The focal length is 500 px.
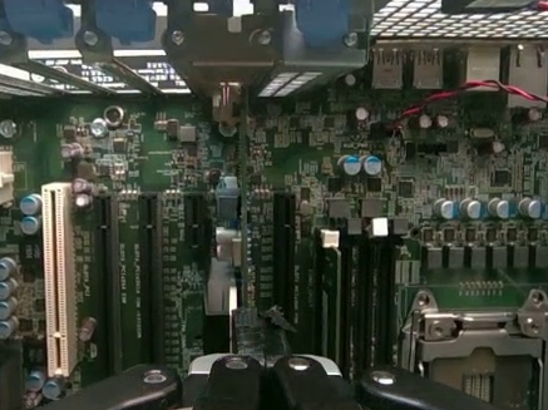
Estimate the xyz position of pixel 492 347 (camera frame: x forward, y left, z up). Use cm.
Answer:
(24.5, -10.3, -6.7)

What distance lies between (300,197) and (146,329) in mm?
95

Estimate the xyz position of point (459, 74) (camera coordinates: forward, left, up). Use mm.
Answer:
(213, -79, 56)

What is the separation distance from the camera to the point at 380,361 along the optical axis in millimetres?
243

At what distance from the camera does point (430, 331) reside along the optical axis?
0.790ft

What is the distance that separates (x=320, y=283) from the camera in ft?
0.77

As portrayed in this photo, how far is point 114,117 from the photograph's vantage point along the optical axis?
218 mm

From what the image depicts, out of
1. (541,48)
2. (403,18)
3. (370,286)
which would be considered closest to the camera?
(403,18)

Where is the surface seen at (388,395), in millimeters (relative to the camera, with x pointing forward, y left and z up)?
(99, -22, -37)

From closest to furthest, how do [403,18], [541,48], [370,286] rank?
[403,18] < [541,48] < [370,286]

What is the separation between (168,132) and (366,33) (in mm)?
124

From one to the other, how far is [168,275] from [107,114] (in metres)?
0.08

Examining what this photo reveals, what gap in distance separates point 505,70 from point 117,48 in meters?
0.16

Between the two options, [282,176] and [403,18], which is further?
[282,176]

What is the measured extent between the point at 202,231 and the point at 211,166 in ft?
0.10

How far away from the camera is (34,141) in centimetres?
21.5

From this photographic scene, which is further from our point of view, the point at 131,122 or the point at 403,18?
the point at 131,122

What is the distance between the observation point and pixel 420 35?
18.9cm

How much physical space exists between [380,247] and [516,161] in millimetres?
77

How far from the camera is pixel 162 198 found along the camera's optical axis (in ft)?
0.74

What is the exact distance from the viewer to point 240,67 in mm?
116

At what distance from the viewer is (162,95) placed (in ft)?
0.71

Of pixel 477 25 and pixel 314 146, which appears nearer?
pixel 477 25
